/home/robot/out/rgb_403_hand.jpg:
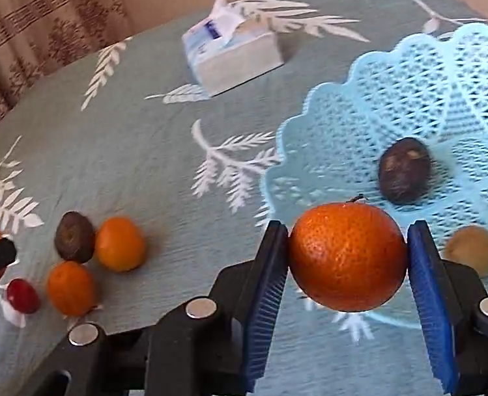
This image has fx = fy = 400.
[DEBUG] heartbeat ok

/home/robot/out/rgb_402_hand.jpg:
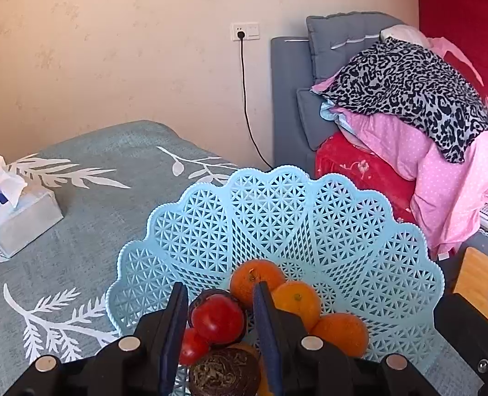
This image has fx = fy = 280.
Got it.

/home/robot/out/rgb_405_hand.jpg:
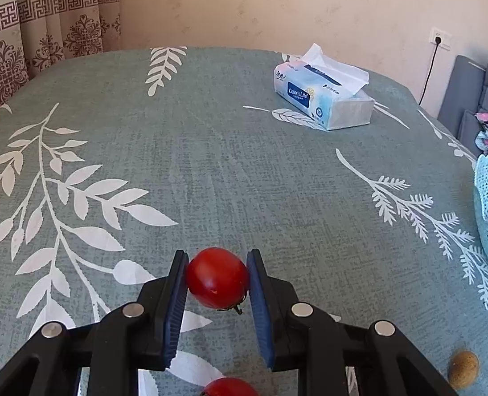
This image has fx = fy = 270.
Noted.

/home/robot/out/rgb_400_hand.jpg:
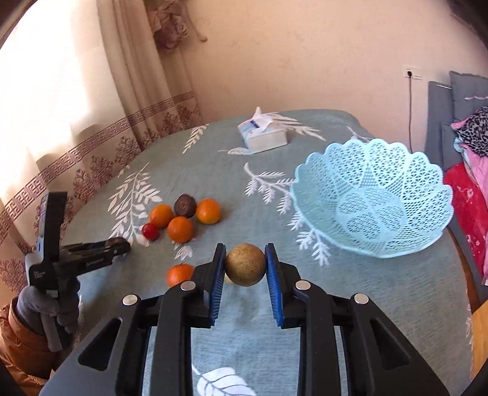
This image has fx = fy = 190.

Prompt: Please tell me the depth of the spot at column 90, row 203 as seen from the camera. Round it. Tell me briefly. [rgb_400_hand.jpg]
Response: Around 17 in.

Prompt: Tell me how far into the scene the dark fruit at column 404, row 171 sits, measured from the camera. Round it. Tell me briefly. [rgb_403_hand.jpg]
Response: 8 in.

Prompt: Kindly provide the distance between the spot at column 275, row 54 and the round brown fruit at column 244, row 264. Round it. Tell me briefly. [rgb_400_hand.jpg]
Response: 49 in or so.

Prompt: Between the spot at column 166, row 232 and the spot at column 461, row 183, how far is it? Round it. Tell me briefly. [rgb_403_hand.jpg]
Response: Roughly 8 in.

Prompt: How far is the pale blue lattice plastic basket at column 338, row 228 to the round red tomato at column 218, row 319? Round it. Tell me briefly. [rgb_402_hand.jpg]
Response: Looks like 5 in.

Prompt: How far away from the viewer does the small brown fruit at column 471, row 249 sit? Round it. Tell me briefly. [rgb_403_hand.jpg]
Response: 6 in or so.

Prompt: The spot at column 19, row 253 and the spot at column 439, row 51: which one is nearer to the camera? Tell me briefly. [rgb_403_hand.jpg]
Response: The spot at column 439, row 51 is the nearer one.

